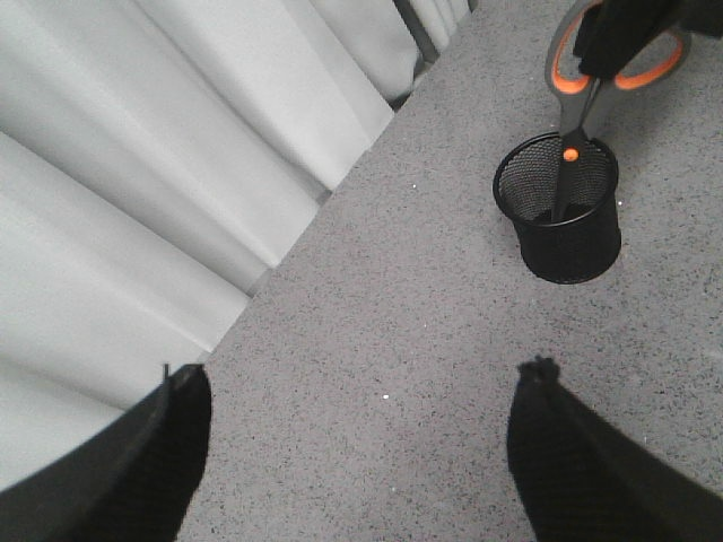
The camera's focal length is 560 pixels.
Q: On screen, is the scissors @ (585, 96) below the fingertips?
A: no
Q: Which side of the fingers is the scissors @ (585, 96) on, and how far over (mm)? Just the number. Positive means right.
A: 147
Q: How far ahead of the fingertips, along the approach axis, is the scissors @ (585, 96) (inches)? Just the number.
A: 10.7
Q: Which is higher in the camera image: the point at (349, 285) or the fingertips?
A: the point at (349, 285)
